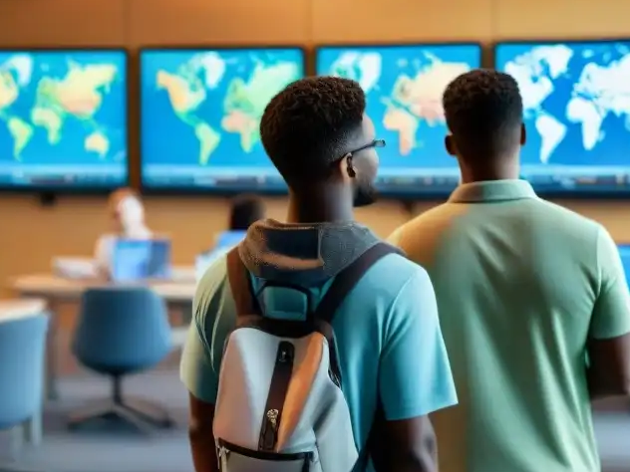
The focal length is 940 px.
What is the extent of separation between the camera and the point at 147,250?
19.0 ft

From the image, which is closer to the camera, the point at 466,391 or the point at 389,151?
the point at 466,391

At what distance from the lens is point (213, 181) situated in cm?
674

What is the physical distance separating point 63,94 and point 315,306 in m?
6.03

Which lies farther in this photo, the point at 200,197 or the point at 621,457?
the point at 200,197

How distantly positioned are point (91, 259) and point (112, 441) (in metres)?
2.17

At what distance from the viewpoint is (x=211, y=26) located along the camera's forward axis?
682cm

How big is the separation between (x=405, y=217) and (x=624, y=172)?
1527 millimetres

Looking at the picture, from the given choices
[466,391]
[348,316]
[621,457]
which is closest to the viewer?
[348,316]

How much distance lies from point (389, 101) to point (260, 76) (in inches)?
36.7

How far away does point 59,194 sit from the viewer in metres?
7.08

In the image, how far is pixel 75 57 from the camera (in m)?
6.91

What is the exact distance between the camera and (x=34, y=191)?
7.07 metres

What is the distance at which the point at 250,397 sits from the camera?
130 centimetres

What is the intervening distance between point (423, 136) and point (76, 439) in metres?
2.98

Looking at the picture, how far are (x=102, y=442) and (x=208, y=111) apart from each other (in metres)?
2.61

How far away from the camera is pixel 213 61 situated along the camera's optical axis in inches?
264

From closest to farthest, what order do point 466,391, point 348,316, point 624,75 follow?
1. point 348,316
2. point 466,391
3. point 624,75

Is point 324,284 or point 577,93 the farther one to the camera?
point 577,93

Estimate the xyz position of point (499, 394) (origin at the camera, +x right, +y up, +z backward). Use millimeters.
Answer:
(333, -287, -1680)

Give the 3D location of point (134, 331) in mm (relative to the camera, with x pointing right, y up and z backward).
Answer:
(-951, -502, -5052)

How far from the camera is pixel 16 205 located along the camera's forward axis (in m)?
7.19

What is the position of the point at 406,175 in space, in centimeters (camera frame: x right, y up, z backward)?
(63, 42, -645)
